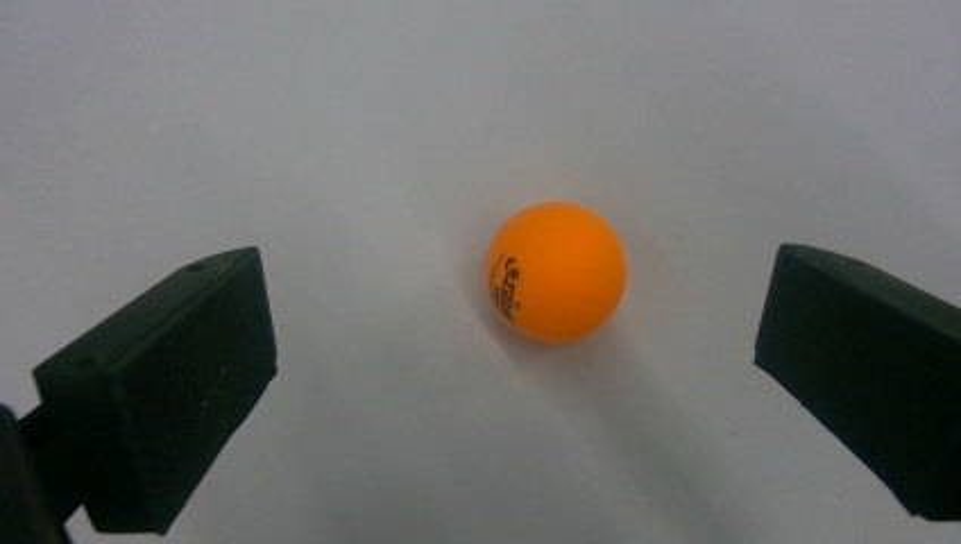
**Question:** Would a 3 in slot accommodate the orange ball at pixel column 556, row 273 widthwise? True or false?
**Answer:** true

